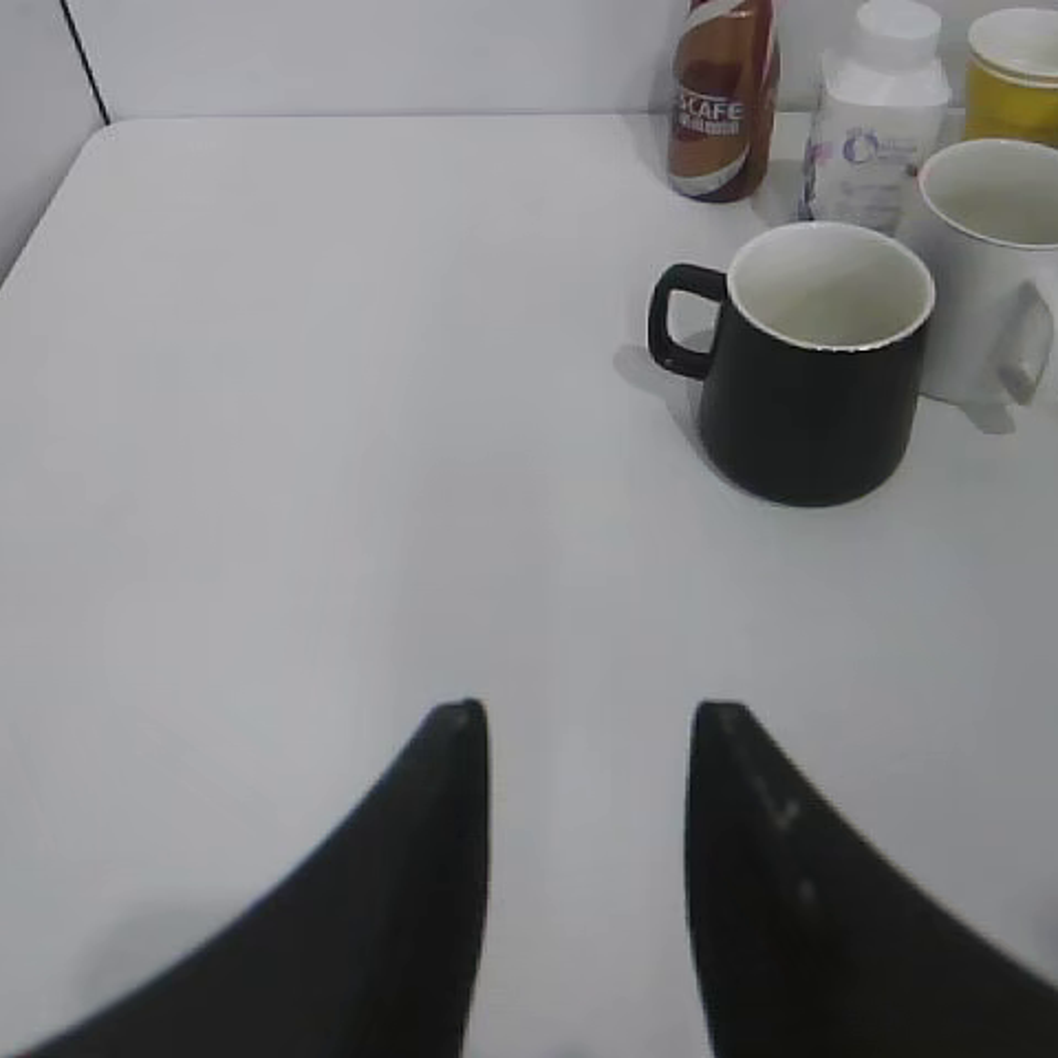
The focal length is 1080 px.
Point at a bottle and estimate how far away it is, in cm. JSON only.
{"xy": [728, 49], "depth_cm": 54.7}
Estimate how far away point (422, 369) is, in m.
0.52
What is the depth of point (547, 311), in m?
0.55
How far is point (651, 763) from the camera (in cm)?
37.7
